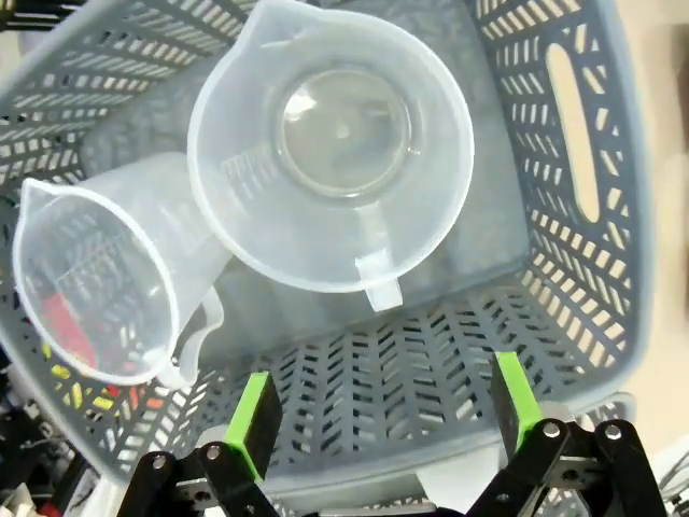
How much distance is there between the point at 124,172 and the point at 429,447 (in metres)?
0.192

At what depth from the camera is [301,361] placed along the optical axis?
257 mm

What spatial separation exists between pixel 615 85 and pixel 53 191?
0.218 meters

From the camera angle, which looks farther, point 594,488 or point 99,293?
point 99,293

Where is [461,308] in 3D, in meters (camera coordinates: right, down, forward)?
(0.074, 0.029, 0.246)

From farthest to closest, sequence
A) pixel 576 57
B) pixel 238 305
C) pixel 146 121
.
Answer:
1. pixel 238 305
2. pixel 146 121
3. pixel 576 57

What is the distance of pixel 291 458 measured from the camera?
182 mm

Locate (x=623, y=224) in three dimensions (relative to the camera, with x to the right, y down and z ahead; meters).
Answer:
(0.114, -0.016, 0.133)

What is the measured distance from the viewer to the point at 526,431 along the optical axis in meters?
0.094

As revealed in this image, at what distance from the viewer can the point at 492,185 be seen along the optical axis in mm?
235

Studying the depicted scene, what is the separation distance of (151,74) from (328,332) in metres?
0.207

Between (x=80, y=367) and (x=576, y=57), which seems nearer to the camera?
(x=576, y=57)

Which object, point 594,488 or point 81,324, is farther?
point 81,324

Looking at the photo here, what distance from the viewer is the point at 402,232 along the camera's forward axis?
0.162 meters

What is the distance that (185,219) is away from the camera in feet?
0.544

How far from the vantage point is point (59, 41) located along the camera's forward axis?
9.5cm

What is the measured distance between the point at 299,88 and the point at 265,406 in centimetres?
17.5

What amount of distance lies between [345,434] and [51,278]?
17.2 cm

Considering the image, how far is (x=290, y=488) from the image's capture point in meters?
0.169

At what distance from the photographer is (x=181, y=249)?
0.502ft

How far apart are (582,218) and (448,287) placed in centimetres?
11.2

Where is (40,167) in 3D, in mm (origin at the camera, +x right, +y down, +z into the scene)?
(-192, -60, 184)

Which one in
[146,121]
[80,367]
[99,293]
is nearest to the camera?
[80,367]
